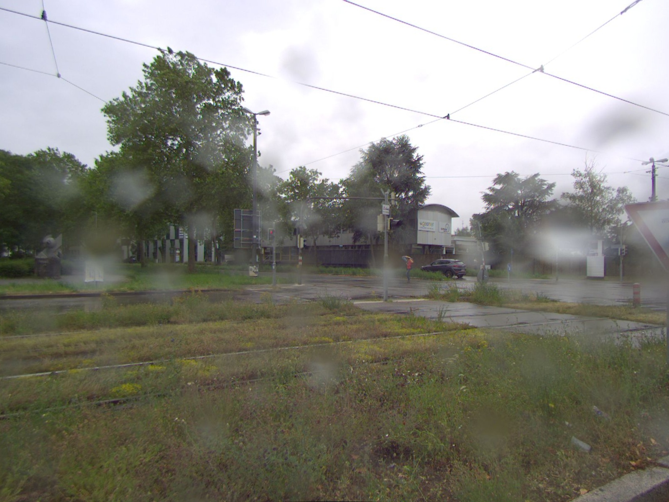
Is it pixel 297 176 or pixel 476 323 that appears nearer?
pixel 476 323

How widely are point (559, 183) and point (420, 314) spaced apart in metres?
5.30

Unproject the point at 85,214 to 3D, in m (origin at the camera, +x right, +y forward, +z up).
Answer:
(-30.39, 50.25, 4.28)

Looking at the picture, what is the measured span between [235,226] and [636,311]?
76.8ft

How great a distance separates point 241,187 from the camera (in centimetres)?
3203

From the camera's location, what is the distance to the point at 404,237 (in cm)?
5483

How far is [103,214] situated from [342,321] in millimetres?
37224

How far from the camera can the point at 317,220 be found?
5909cm

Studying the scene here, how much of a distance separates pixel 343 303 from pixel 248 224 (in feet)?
60.6

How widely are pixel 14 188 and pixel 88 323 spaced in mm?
44767

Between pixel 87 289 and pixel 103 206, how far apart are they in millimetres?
25892

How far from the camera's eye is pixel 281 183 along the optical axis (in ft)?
187

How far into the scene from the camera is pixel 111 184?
1261 inches

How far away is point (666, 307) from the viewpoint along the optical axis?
1238 centimetres

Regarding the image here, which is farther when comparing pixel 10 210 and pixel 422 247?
pixel 422 247

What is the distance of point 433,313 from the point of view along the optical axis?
9.85m

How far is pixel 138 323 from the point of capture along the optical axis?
832cm

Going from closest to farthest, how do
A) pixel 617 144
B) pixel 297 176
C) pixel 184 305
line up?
pixel 617 144
pixel 184 305
pixel 297 176

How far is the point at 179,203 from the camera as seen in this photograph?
33.2 metres

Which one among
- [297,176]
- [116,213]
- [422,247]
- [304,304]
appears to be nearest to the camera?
[304,304]

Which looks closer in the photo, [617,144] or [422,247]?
[617,144]

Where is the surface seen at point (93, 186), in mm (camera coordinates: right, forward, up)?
(-23844, 40899, 6098)

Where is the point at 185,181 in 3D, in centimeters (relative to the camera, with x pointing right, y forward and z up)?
(-1229, 3405, 549)
